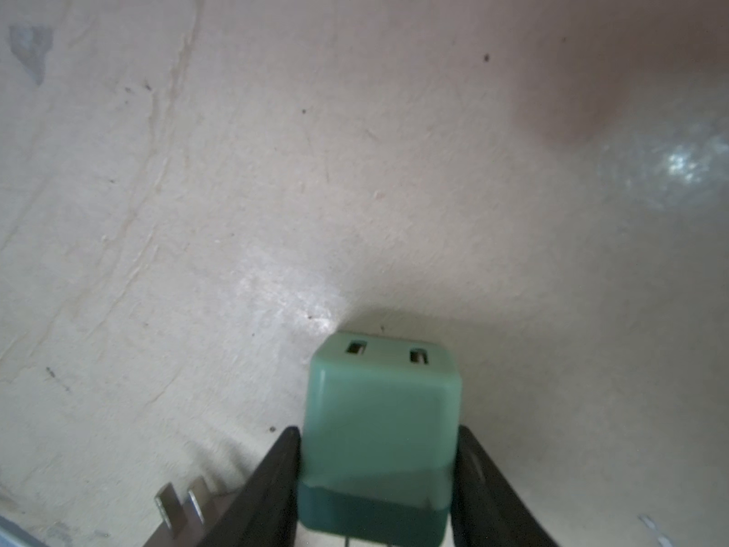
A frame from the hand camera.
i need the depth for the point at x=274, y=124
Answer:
Approximately 9.7 centimeters
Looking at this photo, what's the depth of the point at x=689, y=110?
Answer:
Approximately 7.9 centimeters
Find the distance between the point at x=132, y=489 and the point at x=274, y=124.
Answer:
Approximately 14.5 centimeters
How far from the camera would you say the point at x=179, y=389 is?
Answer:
Approximately 11.8 centimeters
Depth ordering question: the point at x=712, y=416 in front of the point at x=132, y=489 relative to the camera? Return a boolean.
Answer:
True
